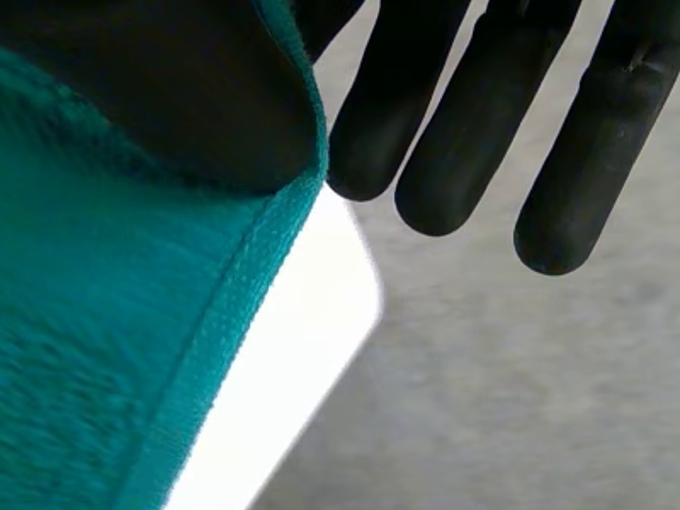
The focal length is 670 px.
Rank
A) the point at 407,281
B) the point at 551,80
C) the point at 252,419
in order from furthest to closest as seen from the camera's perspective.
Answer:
the point at 407,281, the point at 551,80, the point at 252,419

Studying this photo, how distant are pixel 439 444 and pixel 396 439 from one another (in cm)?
5.7

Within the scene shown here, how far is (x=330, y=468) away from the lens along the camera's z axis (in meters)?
0.929

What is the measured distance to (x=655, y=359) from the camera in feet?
2.259

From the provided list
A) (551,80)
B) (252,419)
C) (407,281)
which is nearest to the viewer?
(252,419)

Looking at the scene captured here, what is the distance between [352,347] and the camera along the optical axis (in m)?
0.681

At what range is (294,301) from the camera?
1.990 feet

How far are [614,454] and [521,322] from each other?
0.191 meters

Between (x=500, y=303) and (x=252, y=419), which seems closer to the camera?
(x=252, y=419)

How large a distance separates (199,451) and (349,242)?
1.083 feet

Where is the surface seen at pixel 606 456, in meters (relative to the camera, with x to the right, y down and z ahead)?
(0.303, 0.230, 0.755)

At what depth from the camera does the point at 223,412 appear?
490 mm

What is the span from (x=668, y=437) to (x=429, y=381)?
0.882 feet

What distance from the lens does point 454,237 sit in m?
0.720

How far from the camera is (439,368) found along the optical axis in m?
0.794

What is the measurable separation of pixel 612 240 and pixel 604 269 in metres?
0.033

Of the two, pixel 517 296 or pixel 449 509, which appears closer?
pixel 517 296

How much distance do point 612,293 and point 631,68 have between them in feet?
1.997

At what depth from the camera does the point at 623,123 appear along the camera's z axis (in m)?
0.120

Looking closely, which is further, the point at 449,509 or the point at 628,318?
the point at 449,509

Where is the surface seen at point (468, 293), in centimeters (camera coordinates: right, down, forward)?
(14.2, 4.2, 74.2)

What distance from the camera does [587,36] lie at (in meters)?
0.596

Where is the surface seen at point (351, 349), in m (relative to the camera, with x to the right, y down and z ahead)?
(0.011, 0.095, 0.676)
